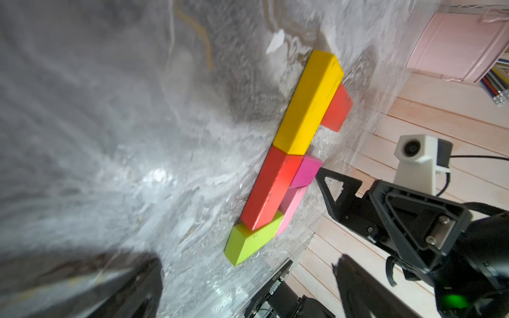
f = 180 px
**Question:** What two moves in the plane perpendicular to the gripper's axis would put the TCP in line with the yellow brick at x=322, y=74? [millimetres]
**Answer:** Right by 42mm and up by 84mm

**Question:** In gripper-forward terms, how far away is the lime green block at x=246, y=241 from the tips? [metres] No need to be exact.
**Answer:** 0.03m

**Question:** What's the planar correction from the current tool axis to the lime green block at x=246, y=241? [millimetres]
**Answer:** Left by 3mm and down by 24mm

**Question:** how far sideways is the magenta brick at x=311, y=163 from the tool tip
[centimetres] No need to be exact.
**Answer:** Right by 6cm

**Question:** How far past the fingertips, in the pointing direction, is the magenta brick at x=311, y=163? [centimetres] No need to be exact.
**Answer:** 8cm

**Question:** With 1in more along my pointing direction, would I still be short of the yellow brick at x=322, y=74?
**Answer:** Yes

